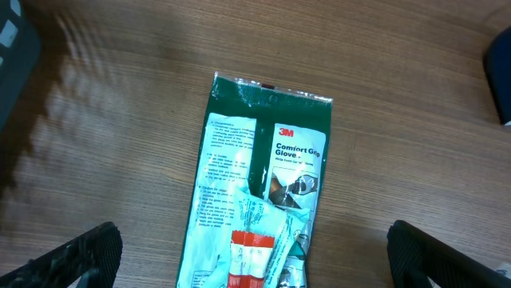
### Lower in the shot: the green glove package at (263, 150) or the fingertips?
The fingertips.

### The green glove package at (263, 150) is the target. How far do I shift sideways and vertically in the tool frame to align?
0.3 inches to the right, 2.1 inches down.

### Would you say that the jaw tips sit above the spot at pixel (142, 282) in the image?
Yes.

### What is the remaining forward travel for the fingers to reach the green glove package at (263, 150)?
6.7 inches.

